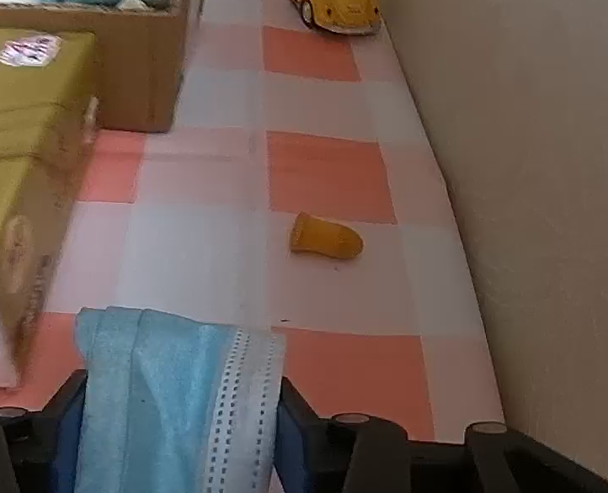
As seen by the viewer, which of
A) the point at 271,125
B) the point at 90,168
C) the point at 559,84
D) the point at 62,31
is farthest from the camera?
the point at 271,125

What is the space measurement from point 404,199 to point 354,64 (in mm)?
116

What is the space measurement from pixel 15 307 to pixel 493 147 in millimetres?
195

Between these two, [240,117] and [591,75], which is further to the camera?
[240,117]

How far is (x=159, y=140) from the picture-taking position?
0.922 feet

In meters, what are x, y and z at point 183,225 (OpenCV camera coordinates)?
(-0.048, -0.009, 0.246)

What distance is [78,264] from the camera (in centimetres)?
22.3

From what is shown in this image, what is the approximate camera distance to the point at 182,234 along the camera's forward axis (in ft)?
0.796

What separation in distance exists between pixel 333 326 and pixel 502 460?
0.464 feet

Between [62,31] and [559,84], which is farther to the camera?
[62,31]

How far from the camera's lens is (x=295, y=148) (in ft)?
0.957

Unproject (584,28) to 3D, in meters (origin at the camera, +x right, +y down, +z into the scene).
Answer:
(0.098, -0.072, 0.189)

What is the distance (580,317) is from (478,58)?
0.134 m

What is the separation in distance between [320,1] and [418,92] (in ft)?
0.289

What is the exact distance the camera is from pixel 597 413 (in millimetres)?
171

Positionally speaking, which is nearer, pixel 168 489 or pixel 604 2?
pixel 168 489

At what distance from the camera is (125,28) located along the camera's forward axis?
0.780 ft

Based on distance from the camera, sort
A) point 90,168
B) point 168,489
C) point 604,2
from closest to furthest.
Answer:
point 168,489, point 604,2, point 90,168

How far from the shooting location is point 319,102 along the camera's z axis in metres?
0.322

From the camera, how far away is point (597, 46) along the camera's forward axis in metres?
0.182

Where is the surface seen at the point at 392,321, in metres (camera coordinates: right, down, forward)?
(0.033, 0.028, 0.231)

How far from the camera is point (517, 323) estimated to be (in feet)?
0.738

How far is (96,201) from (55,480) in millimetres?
173
